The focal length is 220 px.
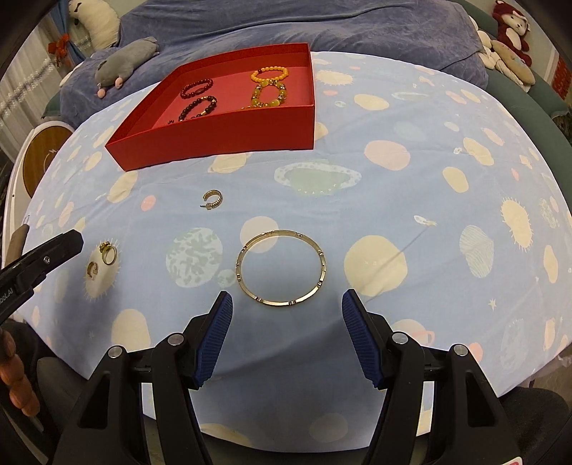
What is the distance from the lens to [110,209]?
19.7 centimetres

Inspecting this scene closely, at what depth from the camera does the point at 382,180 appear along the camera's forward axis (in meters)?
0.174

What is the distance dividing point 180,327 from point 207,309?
2.6cm

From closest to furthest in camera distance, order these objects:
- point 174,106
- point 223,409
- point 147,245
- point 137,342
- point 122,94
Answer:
1. point 223,409
2. point 137,342
3. point 147,245
4. point 174,106
5. point 122,94

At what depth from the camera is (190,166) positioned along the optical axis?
0.204m

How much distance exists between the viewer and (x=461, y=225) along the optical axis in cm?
14.8

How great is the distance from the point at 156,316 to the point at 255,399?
0.094 m

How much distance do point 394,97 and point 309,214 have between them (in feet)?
0.783

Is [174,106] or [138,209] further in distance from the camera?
[174,106]

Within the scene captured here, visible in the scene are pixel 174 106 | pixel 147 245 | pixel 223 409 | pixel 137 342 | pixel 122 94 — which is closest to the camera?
pixel 223 409

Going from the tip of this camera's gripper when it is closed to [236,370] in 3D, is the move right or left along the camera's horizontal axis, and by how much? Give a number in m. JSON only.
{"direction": "left", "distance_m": 0.034}

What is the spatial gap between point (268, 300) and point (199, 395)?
8.4 cm

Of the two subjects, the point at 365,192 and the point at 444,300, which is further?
the point at 365,192

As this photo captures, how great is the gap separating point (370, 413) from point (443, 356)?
0.071 m

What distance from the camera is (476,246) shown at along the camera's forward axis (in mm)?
138

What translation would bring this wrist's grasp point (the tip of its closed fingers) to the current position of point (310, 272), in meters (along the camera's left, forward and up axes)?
(-0.014, 0.018, 0.015)

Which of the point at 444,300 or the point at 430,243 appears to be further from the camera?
the point at 430,243

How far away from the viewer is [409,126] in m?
0.206

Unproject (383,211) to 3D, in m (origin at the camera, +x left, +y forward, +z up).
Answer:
(-0.075, 0.161, 0.023)

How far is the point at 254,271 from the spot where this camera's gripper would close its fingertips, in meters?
0.036

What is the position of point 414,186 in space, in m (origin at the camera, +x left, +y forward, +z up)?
(-0.113, 0.169, 0.048)

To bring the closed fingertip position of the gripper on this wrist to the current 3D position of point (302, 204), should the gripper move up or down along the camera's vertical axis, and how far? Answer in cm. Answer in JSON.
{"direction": "up", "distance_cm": 6.5}

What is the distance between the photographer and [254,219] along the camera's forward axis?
16.9cm

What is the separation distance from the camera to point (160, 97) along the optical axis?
0.258 metres

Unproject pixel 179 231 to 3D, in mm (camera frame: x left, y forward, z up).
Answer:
(91, 172, 7)

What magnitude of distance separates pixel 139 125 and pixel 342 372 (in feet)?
1.173

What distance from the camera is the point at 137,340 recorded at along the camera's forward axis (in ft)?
0.437
